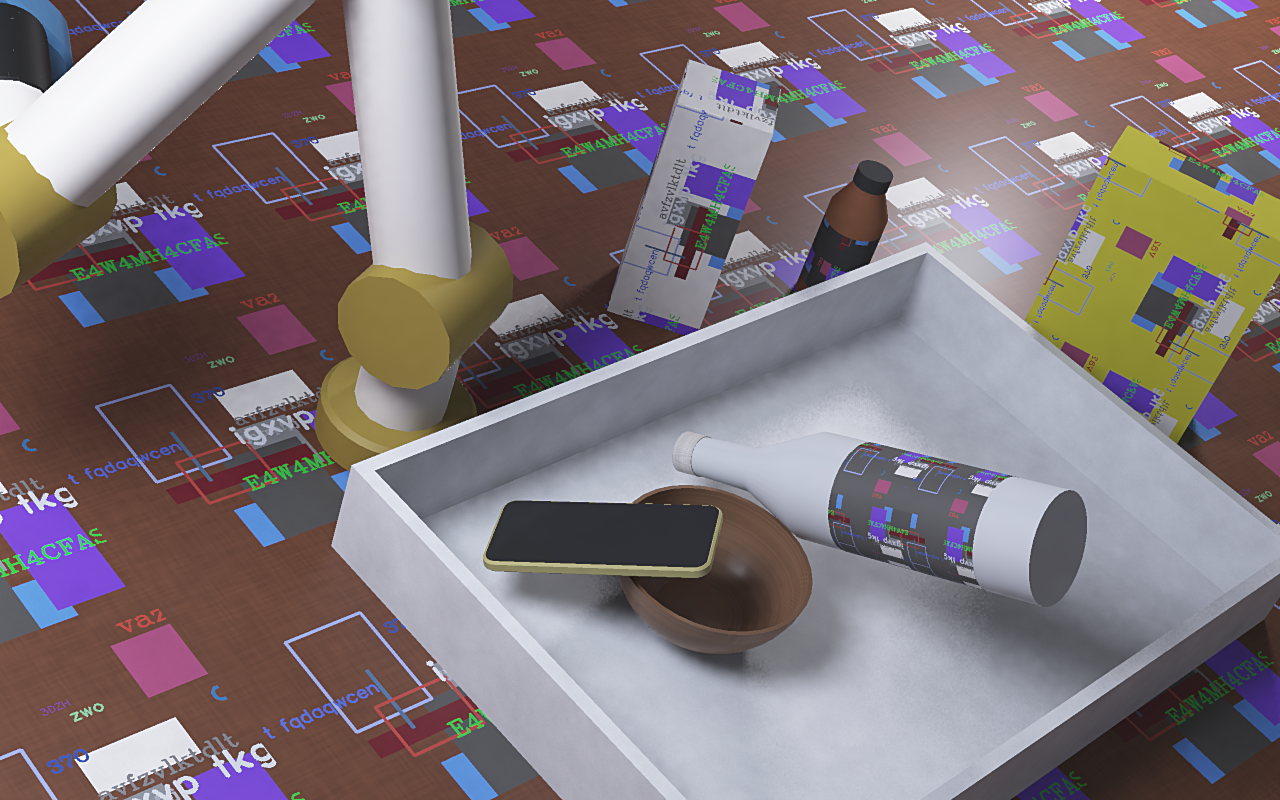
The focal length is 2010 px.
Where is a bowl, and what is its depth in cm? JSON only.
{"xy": [736, 585], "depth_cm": 140.2}
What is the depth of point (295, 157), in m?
1.656
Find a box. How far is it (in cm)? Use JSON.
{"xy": [694, 198], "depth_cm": 153.8}
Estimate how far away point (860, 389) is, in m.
1.625
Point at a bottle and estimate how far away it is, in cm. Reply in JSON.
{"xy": [849, 226], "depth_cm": 164.2}
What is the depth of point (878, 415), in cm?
160.5
